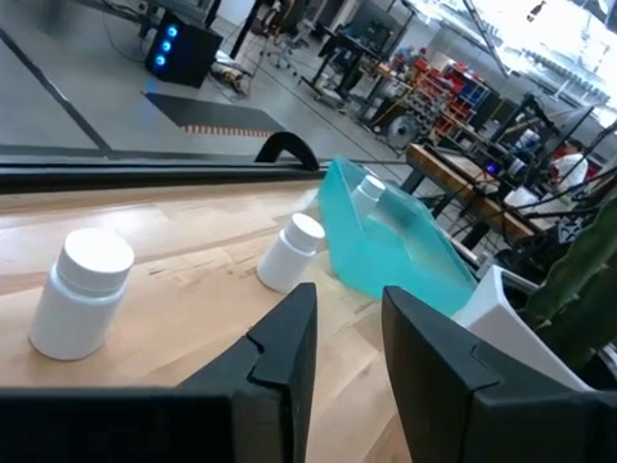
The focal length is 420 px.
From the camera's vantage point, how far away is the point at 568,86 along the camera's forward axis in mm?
4711

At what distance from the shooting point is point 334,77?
5.91 m

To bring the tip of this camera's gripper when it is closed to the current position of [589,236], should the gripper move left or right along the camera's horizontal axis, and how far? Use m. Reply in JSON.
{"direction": "right", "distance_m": 0.199}

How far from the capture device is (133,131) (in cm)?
251.5

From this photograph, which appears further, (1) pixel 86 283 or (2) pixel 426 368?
(1) pixel 86 283

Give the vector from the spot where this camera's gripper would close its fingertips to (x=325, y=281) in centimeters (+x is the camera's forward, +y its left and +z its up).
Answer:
(37.3, -0.8, -3.7)

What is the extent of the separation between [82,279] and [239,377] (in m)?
0.19

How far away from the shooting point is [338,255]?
1.681 ft

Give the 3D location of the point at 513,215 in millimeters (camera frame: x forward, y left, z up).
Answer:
(1782, -889, 69)

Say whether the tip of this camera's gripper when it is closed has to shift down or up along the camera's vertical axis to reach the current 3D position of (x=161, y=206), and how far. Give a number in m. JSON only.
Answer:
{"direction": "up", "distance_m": 0.045}

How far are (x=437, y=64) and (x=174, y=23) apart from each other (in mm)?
3465

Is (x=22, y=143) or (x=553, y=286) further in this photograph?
(x=22, y=143)

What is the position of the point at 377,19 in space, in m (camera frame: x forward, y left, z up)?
(5.361, -0.891, 2.732)

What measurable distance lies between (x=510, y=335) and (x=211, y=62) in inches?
156.04

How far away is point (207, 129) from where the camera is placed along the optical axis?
125.05 inches

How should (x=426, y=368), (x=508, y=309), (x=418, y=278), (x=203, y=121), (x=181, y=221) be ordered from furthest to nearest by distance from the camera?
(x=203, y=121) → (x=418, y=278) → (x=181, y=221) → (x=508, y=309) → (x=426, y=368)

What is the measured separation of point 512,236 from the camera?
1674mm

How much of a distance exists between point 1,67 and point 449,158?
2.45m

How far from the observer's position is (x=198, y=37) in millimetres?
3498

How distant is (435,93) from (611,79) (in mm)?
1913

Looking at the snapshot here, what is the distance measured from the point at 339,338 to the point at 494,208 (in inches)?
60.70

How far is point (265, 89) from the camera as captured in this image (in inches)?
201.42

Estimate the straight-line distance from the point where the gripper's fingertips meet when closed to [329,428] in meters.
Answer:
0.24

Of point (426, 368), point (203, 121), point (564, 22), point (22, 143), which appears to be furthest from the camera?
point (564, 22)

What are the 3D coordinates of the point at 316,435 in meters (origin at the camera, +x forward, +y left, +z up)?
(0.298, -0.006, -0.147)

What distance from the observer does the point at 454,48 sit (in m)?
5.25

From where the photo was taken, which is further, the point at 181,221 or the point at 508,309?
the point at 181,221
